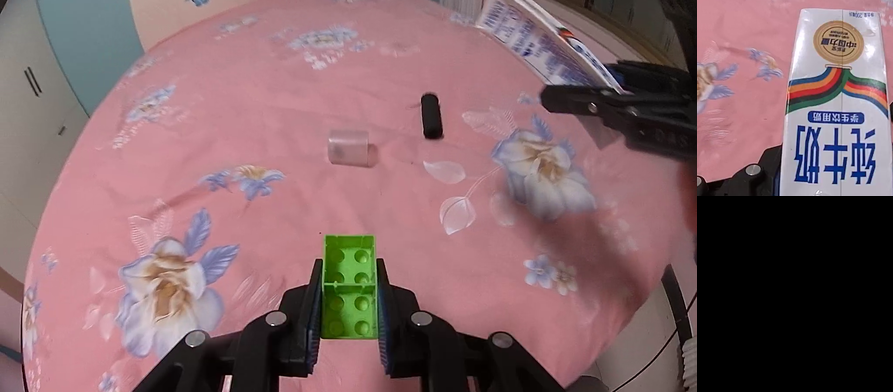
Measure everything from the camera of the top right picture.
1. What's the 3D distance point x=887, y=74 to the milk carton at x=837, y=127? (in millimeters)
390 millimeters
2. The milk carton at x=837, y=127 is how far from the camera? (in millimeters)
85 millimeters
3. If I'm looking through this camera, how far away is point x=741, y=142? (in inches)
14.4 inches
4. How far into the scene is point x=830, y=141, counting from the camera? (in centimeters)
8.3 centimeters
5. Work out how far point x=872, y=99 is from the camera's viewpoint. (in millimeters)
87 millimeters
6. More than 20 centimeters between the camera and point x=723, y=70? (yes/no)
yes
